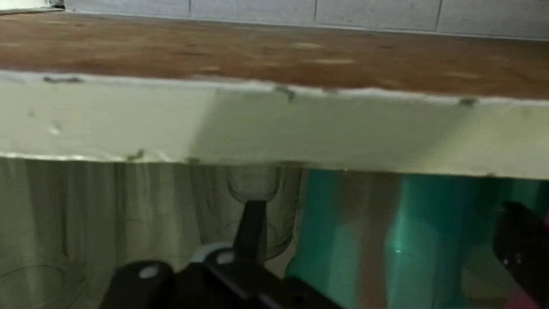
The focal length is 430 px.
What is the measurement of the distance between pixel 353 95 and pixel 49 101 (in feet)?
0.239

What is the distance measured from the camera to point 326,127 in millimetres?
106

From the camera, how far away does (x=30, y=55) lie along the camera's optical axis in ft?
0.438

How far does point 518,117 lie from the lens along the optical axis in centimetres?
10.4

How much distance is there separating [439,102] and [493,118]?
0.048 feet

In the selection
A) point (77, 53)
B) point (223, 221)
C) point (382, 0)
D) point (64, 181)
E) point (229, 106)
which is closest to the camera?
point (229, 106)

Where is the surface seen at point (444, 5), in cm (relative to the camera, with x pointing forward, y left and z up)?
(36.2, -14.6, 12.7)

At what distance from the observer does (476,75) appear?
14.5 centimetres

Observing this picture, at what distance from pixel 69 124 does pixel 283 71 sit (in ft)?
0.195

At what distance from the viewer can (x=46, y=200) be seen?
260 mm

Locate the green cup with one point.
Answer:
[429, 235]

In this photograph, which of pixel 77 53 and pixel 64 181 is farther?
pixel 64 181

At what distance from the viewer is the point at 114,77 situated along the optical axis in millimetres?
105

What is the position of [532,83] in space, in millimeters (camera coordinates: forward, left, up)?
(134, -83, 23)

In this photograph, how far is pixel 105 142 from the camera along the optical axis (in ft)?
0.356

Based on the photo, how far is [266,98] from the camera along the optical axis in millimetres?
104

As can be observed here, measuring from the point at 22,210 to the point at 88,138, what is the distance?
18.0 centimetres

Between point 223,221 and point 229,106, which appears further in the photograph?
point 223,221
